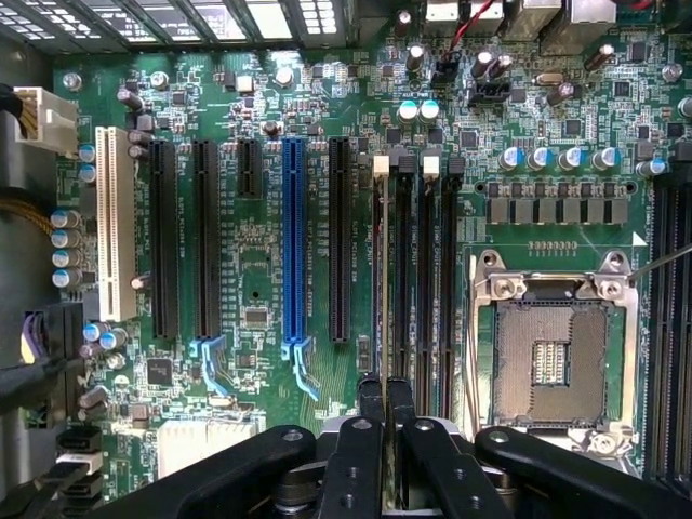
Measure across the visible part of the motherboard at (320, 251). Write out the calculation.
Physical size ~ 27.0 cm
Edges: (57, 264), (654, 236)
Size in pixels = sqrt((654 - 57)**2 + (264 - 236)**2) = 598 px
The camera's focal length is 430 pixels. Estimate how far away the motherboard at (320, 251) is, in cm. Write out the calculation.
Depth = focal length * physical size / size in pixels = 430 * 27.0 / 598 = 19.4 cm
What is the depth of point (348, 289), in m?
0.194
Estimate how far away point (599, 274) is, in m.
0.187
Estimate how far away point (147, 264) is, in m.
0.199
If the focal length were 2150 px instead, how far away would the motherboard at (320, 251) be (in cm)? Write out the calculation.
Depth = focal length * physical size / size in pixels = 2150 * 27.0 / 598 = 97.1 cm
